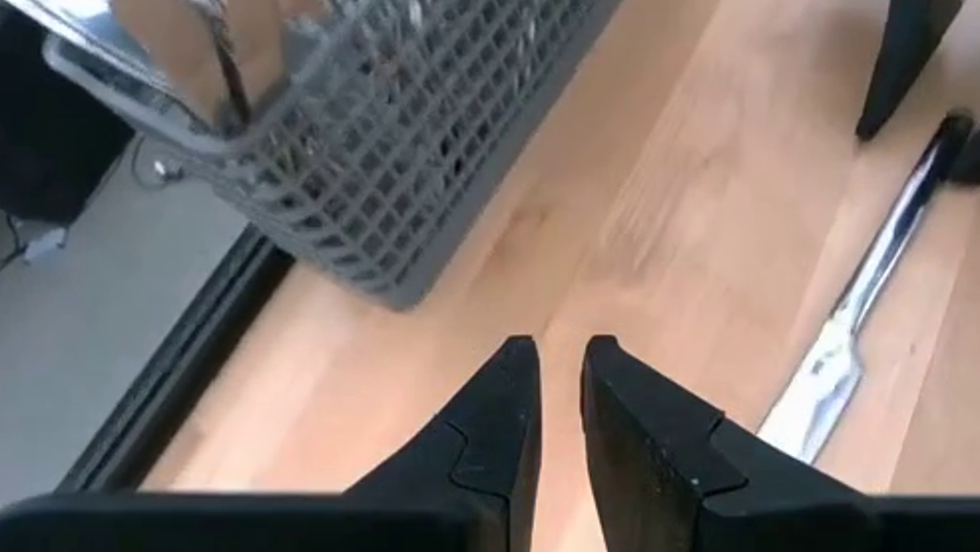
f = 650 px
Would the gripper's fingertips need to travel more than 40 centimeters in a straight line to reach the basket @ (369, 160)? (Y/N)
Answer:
N.
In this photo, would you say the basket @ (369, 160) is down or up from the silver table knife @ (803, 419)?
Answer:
Up.
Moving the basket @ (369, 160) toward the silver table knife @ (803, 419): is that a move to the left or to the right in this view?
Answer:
Right.
